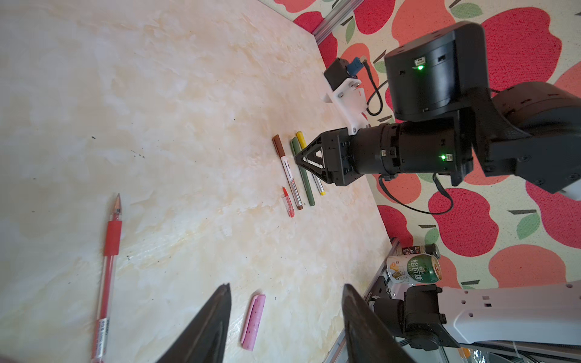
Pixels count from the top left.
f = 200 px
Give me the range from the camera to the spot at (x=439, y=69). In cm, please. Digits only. 16.7
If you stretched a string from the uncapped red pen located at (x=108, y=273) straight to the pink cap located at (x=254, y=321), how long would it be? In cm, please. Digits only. 16.5
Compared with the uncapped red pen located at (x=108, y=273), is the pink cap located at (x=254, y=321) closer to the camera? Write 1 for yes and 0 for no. 0
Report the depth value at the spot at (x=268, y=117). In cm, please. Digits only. 40.5
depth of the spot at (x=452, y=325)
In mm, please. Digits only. 324
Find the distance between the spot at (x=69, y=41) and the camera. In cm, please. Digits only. 21.6
